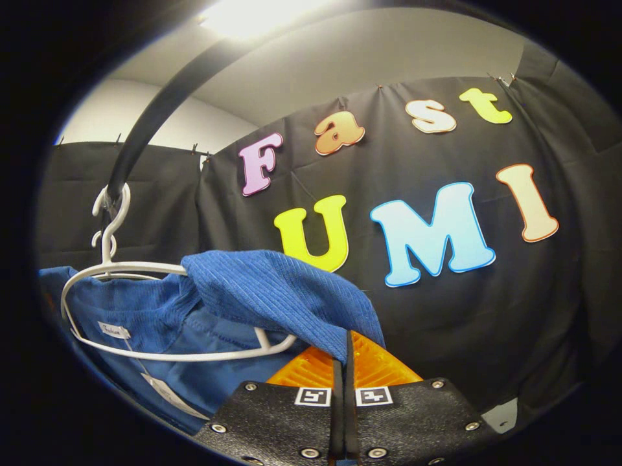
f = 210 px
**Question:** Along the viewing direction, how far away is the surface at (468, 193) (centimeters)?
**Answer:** 49.1 centimeters.

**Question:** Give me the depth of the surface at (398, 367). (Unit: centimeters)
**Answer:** 7.9 centimeters.

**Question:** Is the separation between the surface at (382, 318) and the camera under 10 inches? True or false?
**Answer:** False.

